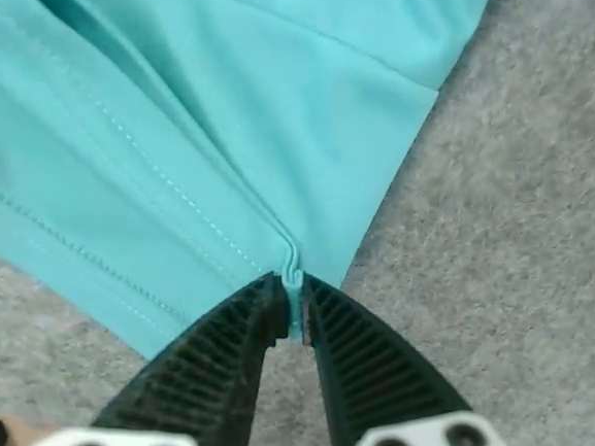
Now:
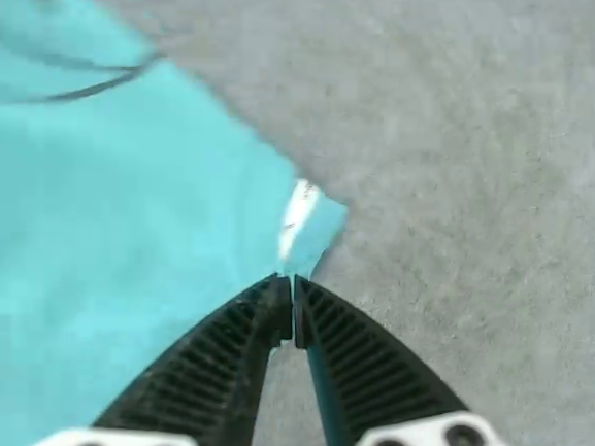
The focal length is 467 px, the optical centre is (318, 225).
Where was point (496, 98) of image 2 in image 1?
out of view
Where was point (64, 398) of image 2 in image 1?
[190, 123]
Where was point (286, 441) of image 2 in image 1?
[504, 171]
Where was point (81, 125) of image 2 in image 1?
out of view
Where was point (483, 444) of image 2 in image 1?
on the gripper
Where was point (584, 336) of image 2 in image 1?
out of view
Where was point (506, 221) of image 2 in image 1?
out of view
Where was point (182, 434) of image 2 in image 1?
on the gripper
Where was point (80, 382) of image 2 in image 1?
[205, 98]
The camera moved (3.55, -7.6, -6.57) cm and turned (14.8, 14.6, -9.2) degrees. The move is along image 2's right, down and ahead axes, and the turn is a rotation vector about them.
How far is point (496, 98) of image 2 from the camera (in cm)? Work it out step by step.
Match in image 1: out of view, so can't triangulate
Depth by eye: about 25.0 cm
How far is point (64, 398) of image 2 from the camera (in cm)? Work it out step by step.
Match in image 1: (190, 123)
Lens distortion: small
Corrected for the turn = (190, 123) rotated by (-14.8, -14.6, 9.2) degrees = (66, 211)
Parallax in y = 211 - 398 = -187 px
Pixels from centre = 211 - 225 = -14 px
Depth = (focal length * move down - pixels from centre * move ahead) / parallax = (467 * (-7.6) - (-14) * (-6.57)) / (-187) = (-3549.2 - 91.98) / (-187) = -3641.18 / (-187) = 19.5 cm
